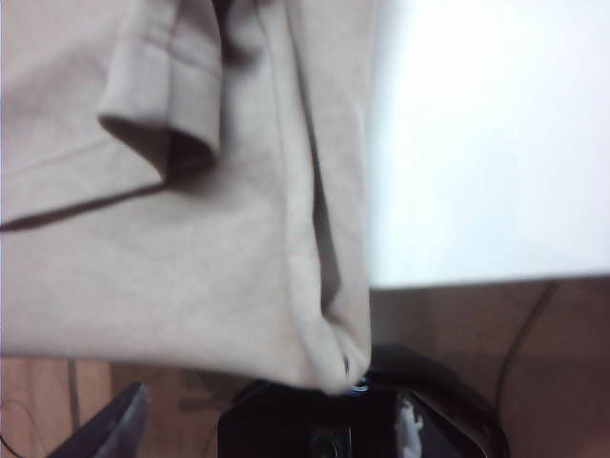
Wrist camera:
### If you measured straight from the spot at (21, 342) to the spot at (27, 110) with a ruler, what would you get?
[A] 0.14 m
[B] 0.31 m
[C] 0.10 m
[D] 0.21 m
[C]

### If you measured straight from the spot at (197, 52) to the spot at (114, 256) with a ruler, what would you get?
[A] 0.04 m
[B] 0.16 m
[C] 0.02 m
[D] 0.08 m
[D]

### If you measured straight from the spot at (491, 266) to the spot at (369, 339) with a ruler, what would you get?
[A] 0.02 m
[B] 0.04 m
[B]

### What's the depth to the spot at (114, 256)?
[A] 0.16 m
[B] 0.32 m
[A]

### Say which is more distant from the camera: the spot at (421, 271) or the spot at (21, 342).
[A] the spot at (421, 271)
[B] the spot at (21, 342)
[B]

